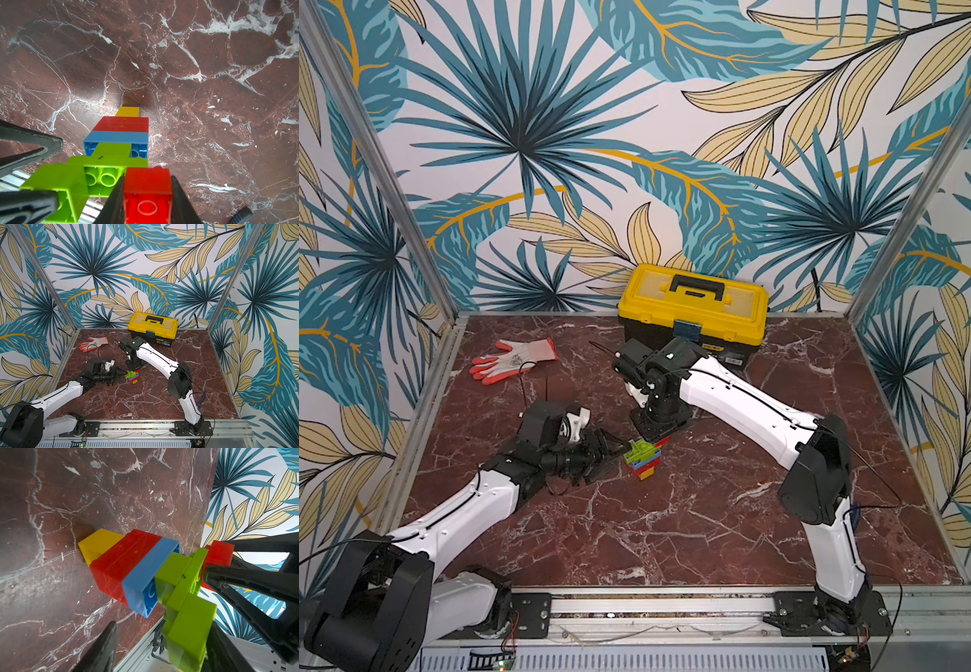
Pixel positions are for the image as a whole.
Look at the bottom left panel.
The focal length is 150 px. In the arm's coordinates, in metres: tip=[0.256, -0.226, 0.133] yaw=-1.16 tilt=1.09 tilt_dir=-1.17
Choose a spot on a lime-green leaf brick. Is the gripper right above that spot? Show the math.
Lime-green leaf brick: at (189, 624)
Where the gripper would land: (161, 627)
Offset right in the picture ≈ 0.004 m
Offset up in the picture ≈ 0.008 m
Picture right, in the arm's axes = (cos(yaw), sin(yaw)) = (cos(-1.16), sin(-1.16)) = (0.399, -0.917)
Picture up, in the arm's axes = (-sin(yaw), cos(yaw)) = (0.917, 0.399)
Move = offset right * picture right + offset up * picture up = 0.004 * (0.399, -0.917) + 0.008 * (0.917, 0.399) = (0.009, 0.000) m
Goal = tip + move = (0.256, -0.226) + (0.009, 0.000) = (0.265, -0.226) m
Distance to move = sqrt(0.009^2 + 0.000^2) = 0.009 m
Lined up (within 0.02 m)? 0.009 < 0.02, so yes
